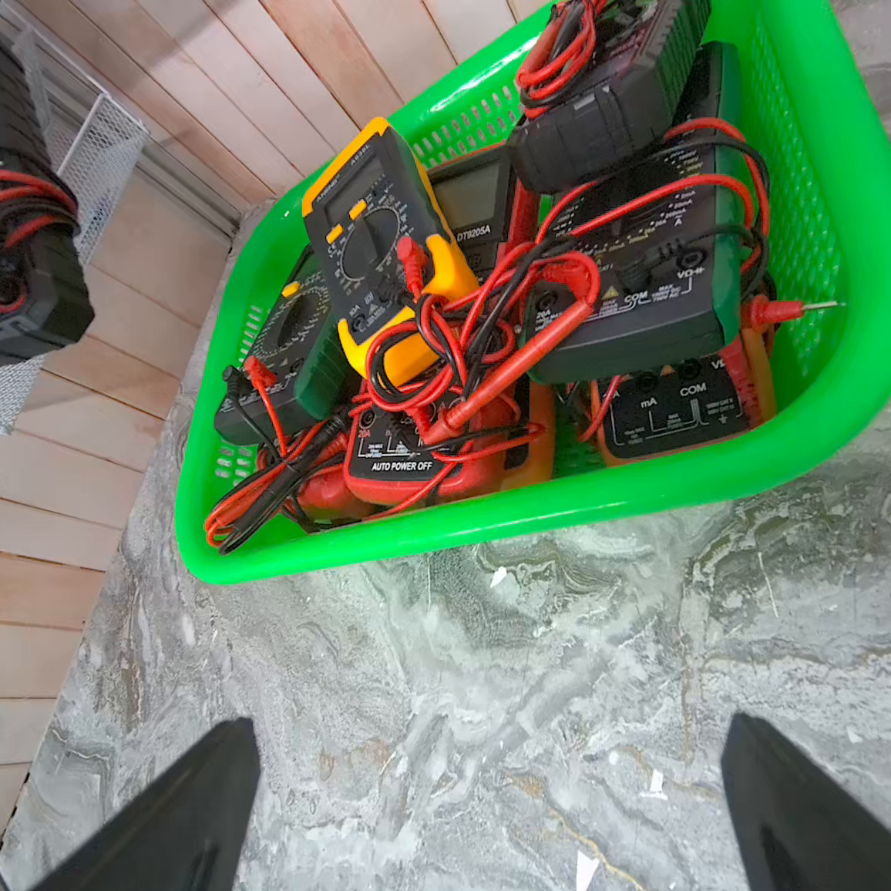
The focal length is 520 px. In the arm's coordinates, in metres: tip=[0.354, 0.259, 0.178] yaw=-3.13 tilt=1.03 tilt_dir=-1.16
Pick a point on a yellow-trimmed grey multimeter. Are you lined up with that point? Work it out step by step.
Yellow-trimmed grey multimeter: pixel (372, 200)
Spot straight below the gripper: (705, 735)
Gap right in the picture ~ -0.092 m
Gap up in the picture ~ 0.222 m
Picture right, in the arm's axes = (cos(yaw), sin(yaw)) = (cos(-3.13), sin(-3.13)) = (-1.000, -0.012)
Picture up, in the arm's axes = (-sin(yaw), cos(yaw)) = (0.012, -1.000)
Move = gap right * picture right + gap up * picture up = -0.092 * (-1.000, -0.012) + 0.222 * (0.012, -1.000) = (0.095, -0.221) m
New position = tip + move = (0.354, 0.259) + (0.095, -0.221) = (0.449, 0.038) m
Distance to move = sqrt(0.095**2 + (-0.221)**2) = 0.241 m
Lined up (within 0.02 m)? 0.241 >= 0.02, so no
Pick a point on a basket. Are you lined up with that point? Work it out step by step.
Basket: pixel (850, 252)
Spot straight below the gripper: (705, 735)
Gap right in the picture ~ 0.086 m
Gap up in the picture ~ 0.128 m
Picture right, in the arm's axes = (cos(yaw), sin(yaw)) = (cos(-3.13), sin(-3.13)) = (-1.000, -0.012)
Picture up, in the arm's axes = (-sin(yaw), cos(yaw)) = (0.012, -1.000)
Move = gap right * picture right + gap up * picture up = 0.086 * (-1.000, -0.012) + 0.128 * (0.012, -1.000) = (-0.084, -0.129) m
New position = tip + move = (0.354, 0.259) + (-0.084, -0.129) = (0.270, 0.130) m
Distance to move = sqrt((-0.084)**2 + (-0.129)**2) = 0.154 m
Lined up (within 0.02 m)? 0.154 >= 0.02, so no
